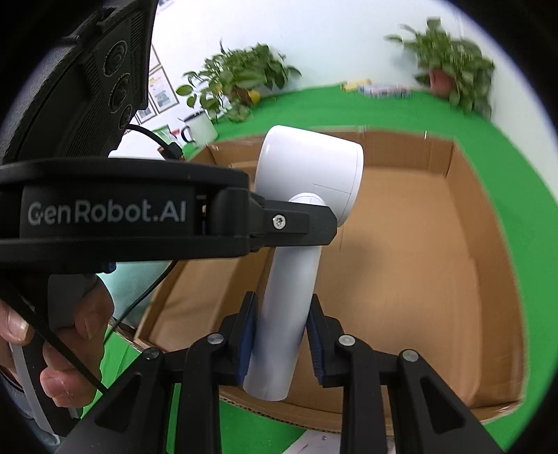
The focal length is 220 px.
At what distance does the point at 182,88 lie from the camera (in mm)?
683

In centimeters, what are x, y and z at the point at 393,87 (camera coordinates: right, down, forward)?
(46.8, -63.7, 63.6)

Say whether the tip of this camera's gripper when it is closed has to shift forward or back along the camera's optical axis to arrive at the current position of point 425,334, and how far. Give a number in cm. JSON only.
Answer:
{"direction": "forward", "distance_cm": 2.8}

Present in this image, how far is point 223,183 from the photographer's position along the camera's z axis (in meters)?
0.06

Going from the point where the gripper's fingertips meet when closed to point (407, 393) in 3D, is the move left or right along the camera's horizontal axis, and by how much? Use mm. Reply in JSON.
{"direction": "right", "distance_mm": 41}

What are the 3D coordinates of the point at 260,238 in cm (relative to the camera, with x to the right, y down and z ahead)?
(-0.7, -0.1, 7.5)

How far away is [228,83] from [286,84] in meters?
0.37

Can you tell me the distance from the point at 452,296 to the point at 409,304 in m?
0.05

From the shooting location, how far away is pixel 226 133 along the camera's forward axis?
0.67 metres

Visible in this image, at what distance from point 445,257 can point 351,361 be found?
0.21 meters

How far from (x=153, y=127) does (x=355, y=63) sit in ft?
5.02

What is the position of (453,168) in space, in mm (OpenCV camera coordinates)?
(262, -110, 235)

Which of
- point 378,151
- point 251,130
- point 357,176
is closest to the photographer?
point 357,176

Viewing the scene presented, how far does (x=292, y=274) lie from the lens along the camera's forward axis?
101 mm

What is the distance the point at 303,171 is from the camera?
0.325 feet

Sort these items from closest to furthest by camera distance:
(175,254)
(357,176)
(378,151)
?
(175,254) → (357,176) → (378,151)

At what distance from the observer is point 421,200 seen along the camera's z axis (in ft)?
0.84

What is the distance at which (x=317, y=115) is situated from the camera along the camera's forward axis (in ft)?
1.90

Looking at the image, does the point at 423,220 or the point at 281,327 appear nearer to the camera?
the point at 281,327

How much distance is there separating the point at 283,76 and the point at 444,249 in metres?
1.04

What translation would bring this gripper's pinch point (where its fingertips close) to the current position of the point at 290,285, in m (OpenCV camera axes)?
(0.003, -0.015, -0.028)

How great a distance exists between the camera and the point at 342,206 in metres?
0.10

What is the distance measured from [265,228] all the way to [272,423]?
0.18m

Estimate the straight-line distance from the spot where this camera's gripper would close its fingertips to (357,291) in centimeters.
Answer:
11.0

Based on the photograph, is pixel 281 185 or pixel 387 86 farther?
pixel 387 86

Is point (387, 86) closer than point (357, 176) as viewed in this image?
No

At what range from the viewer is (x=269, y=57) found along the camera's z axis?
75.0cm
